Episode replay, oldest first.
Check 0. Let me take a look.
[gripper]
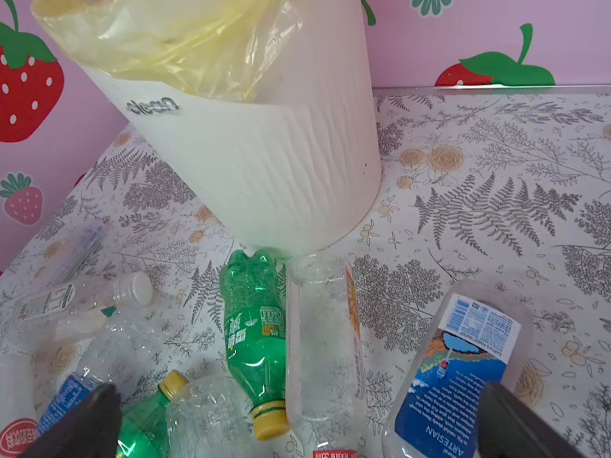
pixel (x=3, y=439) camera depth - 0.367 m
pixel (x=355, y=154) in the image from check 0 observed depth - 0.364 m
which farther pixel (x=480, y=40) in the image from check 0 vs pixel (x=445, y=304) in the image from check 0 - pixel (x=480, y=40) in the image from check 0
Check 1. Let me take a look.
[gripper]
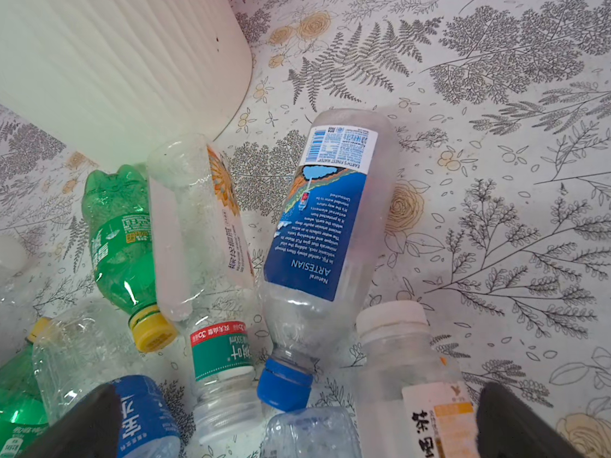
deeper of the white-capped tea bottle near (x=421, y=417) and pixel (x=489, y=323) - pixel (x=489, y=323)
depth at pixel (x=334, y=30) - 0.382 m
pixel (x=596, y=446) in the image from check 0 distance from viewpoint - 0.273 m
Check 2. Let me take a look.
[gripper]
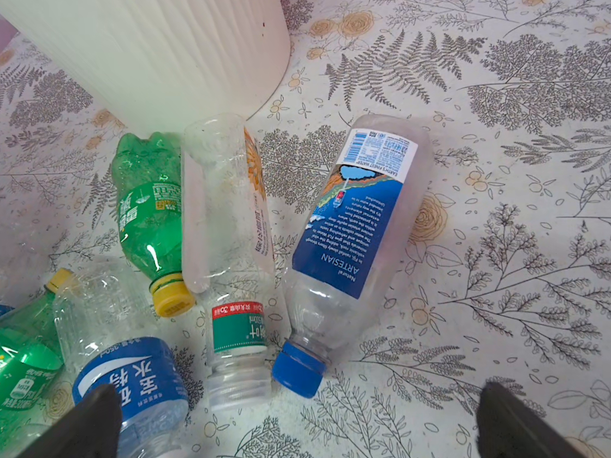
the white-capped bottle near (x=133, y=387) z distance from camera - 0.231 m
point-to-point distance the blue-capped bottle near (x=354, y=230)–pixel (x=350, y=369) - 0.094 m
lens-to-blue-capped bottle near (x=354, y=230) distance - 0.225 m
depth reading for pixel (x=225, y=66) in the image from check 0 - 0.219 m
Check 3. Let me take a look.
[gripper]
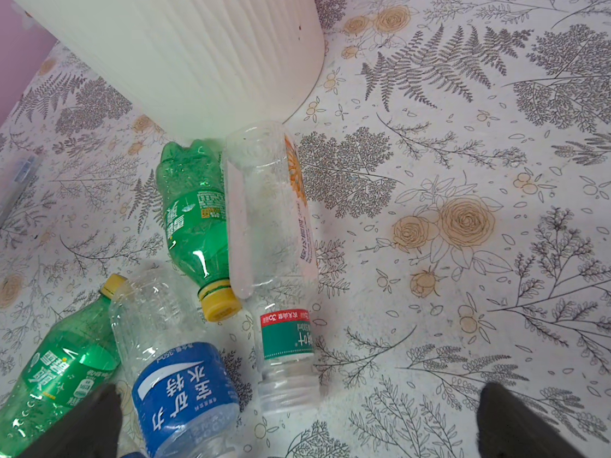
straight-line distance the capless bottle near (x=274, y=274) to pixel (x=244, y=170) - 0.087 m
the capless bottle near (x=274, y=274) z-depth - 0.257 m
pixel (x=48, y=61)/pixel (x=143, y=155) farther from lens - pixel (x=48, y=61)
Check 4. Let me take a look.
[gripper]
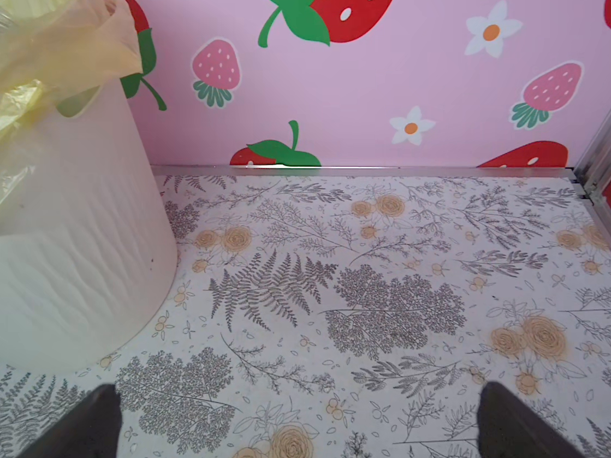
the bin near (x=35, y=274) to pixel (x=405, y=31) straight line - 0.444 m
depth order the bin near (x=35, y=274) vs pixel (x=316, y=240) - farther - pixel (x=316, y=240)
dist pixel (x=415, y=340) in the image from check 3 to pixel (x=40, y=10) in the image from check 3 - 0.344 m
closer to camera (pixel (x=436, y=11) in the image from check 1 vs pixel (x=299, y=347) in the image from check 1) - pixel (x=299, y=347) in the image from check 1
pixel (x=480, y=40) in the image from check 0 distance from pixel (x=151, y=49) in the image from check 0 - 0.435 m
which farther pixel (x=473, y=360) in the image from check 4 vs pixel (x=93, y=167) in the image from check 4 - pixel (x=473, y=360) in the image from check 4
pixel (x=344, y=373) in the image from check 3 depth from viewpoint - 0.272 m
